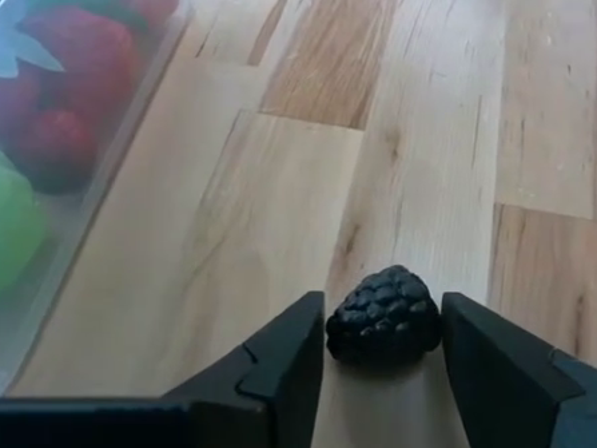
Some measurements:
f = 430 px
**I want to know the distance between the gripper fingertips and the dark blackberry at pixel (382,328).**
I'd put it at 1.1 centimeters.

